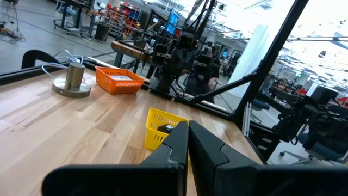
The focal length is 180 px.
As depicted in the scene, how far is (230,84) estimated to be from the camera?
0.771m

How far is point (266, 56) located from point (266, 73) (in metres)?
0.074

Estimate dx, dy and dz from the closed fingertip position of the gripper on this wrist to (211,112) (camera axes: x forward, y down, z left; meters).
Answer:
(0.712, 0.041, -0.158)

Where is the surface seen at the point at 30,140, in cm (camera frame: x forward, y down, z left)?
(30.1, 7.1, 25.1)

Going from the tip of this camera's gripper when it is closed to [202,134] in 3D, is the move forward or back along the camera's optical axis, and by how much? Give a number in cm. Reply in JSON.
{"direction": "back", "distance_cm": 2.5}

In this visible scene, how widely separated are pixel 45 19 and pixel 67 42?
72.98 inches

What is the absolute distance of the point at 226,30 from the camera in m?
4.371

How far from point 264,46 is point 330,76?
1.473 metres

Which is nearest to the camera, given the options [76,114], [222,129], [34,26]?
[76,114]

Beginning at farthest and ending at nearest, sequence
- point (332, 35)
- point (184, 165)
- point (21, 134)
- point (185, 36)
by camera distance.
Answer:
point (332, 35) → point (185, 36) → point (21, 134) → point (184, 165)

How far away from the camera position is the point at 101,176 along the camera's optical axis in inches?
1.35

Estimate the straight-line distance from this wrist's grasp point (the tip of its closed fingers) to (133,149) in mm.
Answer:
306

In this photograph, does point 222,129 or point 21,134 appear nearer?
point 21,134

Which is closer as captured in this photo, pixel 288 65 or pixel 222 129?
pixel 222 129

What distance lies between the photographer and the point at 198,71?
0.595m

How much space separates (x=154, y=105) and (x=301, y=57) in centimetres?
462.8

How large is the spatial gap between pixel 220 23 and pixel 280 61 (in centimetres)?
171.0

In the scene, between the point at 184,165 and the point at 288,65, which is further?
the point at 288,65

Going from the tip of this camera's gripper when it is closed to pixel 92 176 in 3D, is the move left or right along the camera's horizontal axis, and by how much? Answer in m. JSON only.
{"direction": "left", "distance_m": 0.026}

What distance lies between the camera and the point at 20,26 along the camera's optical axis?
3.734m

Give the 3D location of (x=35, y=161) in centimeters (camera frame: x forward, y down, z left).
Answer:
(27.0, 9.6, 21.7)

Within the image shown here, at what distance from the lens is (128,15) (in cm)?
393.9

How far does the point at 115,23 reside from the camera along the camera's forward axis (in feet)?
13.865

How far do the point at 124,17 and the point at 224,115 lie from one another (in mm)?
3959

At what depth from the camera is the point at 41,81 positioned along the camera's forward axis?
0.500 metres

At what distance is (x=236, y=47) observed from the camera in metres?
4.427

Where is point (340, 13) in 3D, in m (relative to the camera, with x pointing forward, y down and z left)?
(3.605, -1.775, -3.397)
